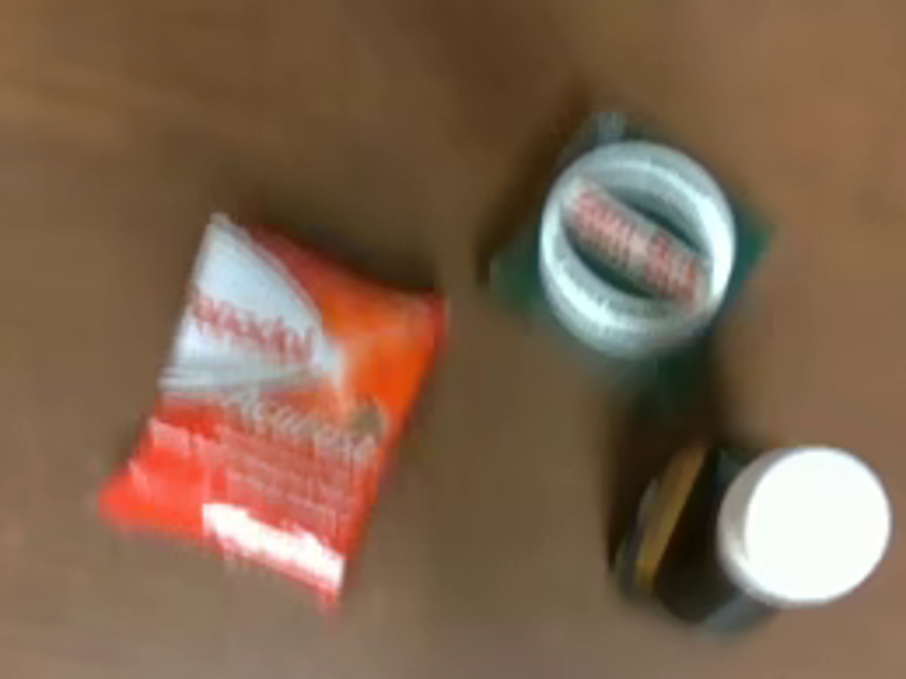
the red Panadol packet width estimate:
6.3 cm
lens-to-white cap distance:
23.1 cm
